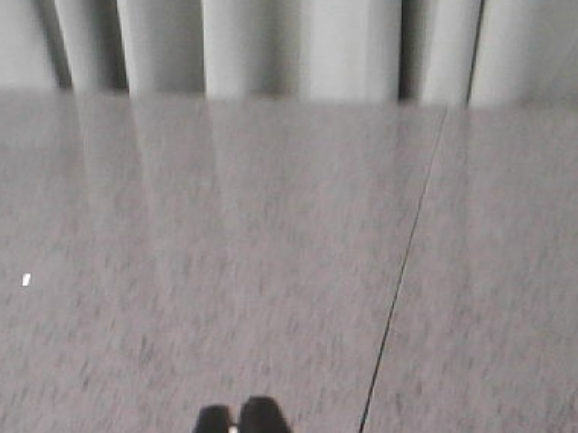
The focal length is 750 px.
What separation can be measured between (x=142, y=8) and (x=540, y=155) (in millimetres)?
395

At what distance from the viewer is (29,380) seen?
13.81 inches

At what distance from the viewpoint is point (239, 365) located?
14.07 inches

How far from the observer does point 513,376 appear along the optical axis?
1.139ft

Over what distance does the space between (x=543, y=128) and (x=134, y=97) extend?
0.378 m

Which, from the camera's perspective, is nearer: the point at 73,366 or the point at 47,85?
the point at 73,366

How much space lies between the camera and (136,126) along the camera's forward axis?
0.666 meters

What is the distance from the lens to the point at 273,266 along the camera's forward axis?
17.33 inches

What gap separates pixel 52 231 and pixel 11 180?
10.5cm

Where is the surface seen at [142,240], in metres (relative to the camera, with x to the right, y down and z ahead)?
(-0.094, 0.016, 0.474)

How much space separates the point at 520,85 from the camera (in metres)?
0.662

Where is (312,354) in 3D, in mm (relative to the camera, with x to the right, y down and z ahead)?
(12, 68, 365)

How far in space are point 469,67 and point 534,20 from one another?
61mm

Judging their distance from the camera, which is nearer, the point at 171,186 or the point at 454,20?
the point at 171,186

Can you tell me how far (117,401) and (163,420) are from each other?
0.026 m

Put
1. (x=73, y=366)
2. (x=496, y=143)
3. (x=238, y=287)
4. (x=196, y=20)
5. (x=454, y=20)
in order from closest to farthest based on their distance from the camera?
(x=73, y=366) < (x=238, y=287) < (x=496, y=143) < (x=454, y=20) < (x=196, y=20)

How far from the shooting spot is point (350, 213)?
0.499 meters

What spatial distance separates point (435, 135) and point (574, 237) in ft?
0.594

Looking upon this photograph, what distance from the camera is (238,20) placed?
701mm

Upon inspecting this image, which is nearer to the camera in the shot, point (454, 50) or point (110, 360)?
point (110, 360)

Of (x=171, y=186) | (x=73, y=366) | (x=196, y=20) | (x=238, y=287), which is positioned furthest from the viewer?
(x=196, y=20)

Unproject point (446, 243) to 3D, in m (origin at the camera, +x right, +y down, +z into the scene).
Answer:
(0.094, 0.017, 0.460)

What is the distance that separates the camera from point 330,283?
42.3 cm
